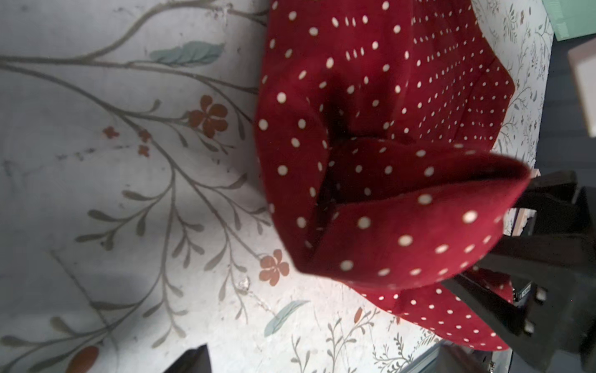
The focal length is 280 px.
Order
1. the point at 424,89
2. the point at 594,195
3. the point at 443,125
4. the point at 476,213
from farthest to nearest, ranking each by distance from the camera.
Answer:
the point at 443,125 > the point at 424,89 > the point at 594,195 > the point at 476,213

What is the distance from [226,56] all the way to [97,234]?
0.077 m

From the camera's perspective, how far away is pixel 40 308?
0.295ft

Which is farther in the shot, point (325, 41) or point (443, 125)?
point (443, 125)

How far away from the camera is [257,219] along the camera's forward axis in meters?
0.134

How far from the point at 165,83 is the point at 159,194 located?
37 millimetres

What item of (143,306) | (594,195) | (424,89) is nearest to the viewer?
(143,306)

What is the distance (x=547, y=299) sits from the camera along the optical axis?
0.116 meters

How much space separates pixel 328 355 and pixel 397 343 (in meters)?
0.091

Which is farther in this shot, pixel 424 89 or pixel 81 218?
pixel 424 89

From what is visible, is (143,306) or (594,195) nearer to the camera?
(143,306)

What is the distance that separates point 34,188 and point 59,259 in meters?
0.021

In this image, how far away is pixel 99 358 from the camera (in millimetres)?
100

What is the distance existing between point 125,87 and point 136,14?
0.023 m

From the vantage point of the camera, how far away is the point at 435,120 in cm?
21.7

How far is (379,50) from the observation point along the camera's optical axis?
0.151 meters

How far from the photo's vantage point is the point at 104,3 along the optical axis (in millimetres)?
95

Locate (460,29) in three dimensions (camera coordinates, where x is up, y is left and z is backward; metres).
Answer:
(0.123, -0.137, -0.232)

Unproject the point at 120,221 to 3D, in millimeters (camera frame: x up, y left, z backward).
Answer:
(-12, 60, -101)

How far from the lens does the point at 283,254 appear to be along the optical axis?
0.145 meters

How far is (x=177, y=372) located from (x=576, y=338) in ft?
0.544

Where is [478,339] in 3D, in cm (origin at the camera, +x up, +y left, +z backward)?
(-10.0, -12.7, -18.3)

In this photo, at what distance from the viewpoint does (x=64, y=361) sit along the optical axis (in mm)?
94
